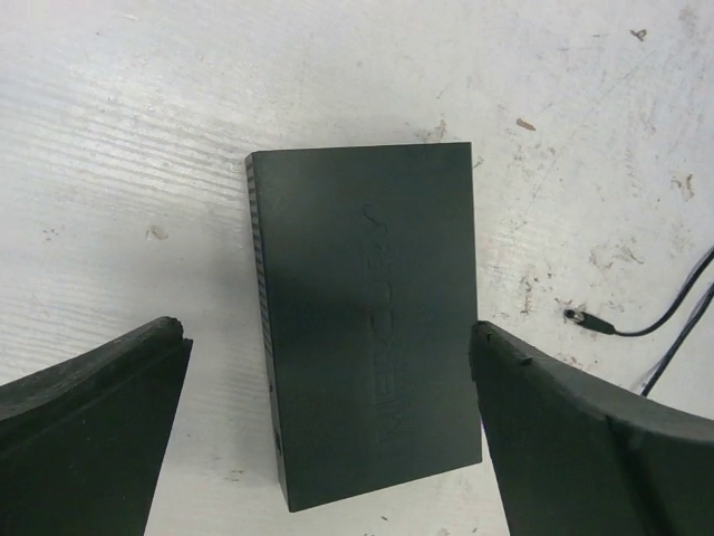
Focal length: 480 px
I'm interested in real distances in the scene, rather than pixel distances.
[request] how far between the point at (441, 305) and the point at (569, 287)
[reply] 10.0 cm.
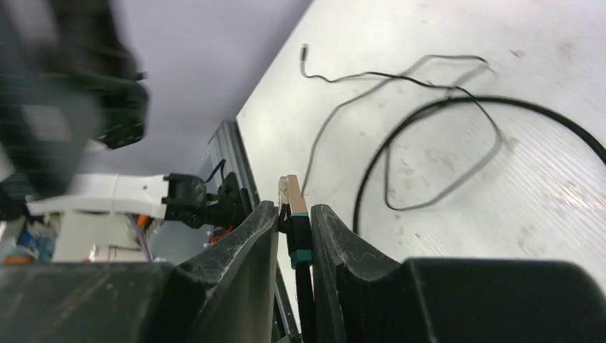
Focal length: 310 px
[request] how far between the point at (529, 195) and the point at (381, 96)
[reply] 22.5 cm.
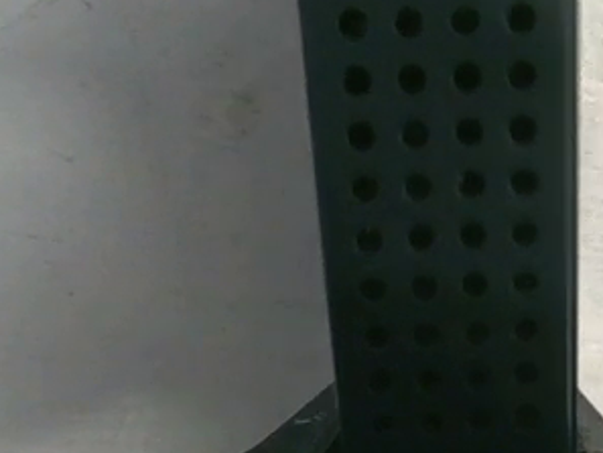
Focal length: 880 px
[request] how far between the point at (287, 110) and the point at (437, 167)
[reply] 9.1 cm.
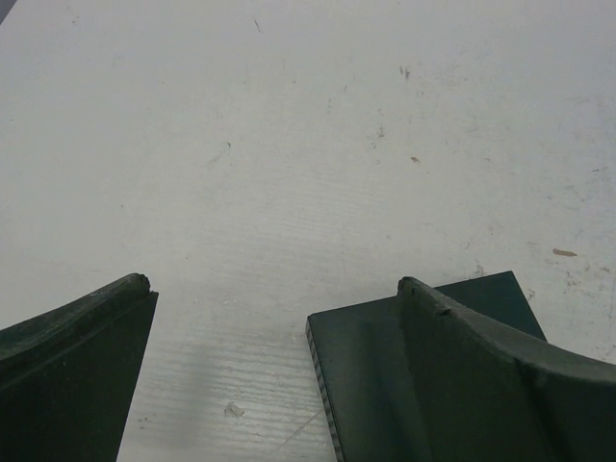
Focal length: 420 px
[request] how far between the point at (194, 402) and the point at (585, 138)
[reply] 28.3 cm.
